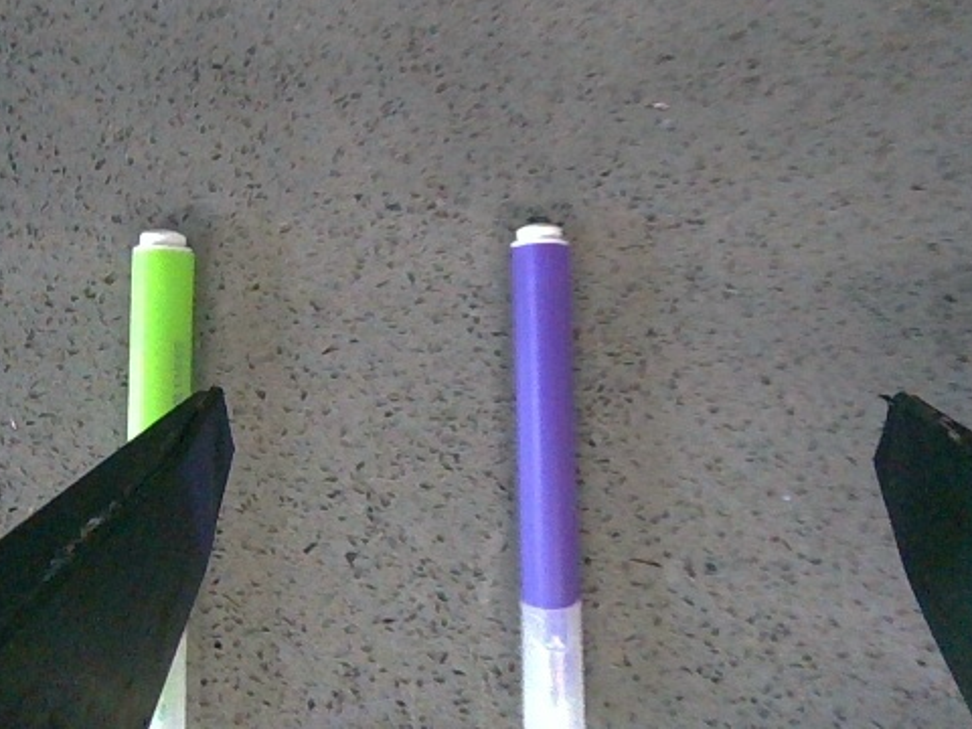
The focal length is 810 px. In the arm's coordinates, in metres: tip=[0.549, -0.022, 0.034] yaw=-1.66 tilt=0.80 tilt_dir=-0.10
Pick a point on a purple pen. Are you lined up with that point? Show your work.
Purple pen: at (543, 448)
Where the gripper would land if lowered straight down: (495, 452)
Offset right in the image ≈ 0.012 m
Offset up in the image ≈ 0.001 m
Image right, in the arm's axes = (cos(yaw), sin(yaw)) = (cos(-1.66), sin(-1.66)) = (-0.089, -0.996)
Image up, in the arm's axes = (-sin(yaw), cos(yaw)) = (0.996, -0.089)
Move = offset right × image right + offset up × image up = 0.012 × (-0.089, -0.996) + 0.001 × (0.996, -0.089) = (0.000, -0.012) m
Target = tip + move = (0.549, -0.022) + (0.000, -0.012) = (0.549, -0.034) m
Length of the move = √(0.000² + (-0.012)²) = 0.012 m
Lined up (within 0.02 m)? 0.012 < 0.02, so yes
